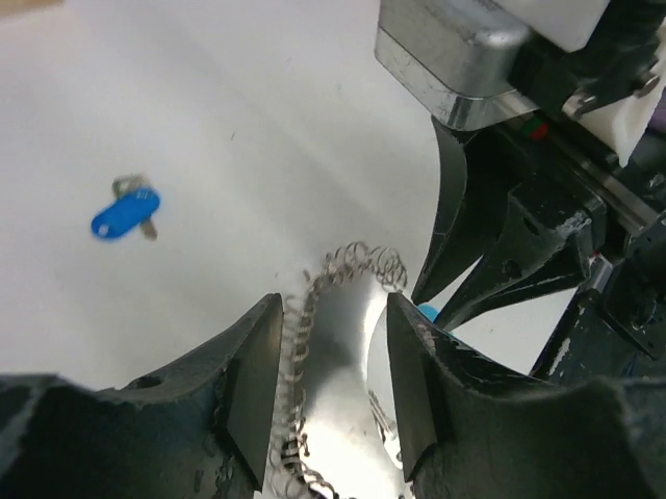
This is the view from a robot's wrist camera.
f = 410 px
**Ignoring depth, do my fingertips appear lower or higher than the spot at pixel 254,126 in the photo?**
Lower

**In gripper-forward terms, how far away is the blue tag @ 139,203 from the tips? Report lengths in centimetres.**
~12.0 cm

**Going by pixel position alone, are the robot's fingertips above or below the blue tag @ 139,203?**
Below

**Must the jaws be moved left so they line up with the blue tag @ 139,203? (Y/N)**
Y

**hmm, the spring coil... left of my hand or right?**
Right

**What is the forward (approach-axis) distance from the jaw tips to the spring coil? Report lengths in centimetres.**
~11.5 cm

